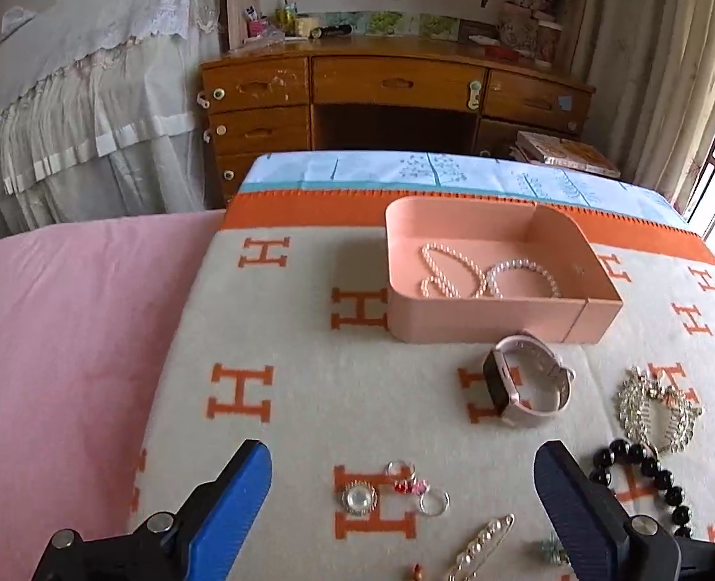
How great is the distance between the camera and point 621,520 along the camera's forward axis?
0.187 ft

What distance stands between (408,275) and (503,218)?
0.365 ft

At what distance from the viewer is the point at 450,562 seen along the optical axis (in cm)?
16.1

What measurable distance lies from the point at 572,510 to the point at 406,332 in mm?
196

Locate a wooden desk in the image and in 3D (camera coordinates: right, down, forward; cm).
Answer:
(400, 92), at (10.9, -58.1, 99.9)

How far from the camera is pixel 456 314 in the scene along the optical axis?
0.817 feet

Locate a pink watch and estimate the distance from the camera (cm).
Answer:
(527,383), 24.2 cm

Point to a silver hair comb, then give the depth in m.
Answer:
(657, 402), 0.222 m

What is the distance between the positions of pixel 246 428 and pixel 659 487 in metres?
0.283

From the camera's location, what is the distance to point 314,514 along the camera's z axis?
0.185m

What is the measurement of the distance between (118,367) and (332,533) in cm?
38.1

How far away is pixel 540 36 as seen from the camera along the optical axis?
3.210 feet

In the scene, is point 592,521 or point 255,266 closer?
point 592,521

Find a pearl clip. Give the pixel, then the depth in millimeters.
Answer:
(480, 551), 163 millimeters

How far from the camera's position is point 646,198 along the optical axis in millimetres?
479

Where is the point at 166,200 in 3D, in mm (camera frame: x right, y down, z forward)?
(-652, -322, 1162)

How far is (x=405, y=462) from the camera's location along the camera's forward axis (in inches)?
8.14

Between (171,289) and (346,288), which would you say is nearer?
(346,288)

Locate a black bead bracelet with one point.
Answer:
(648, 479)

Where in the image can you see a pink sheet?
(30,359)

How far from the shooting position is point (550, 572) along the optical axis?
149 millimetres

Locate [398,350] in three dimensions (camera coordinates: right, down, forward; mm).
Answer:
(29, 42, 267)
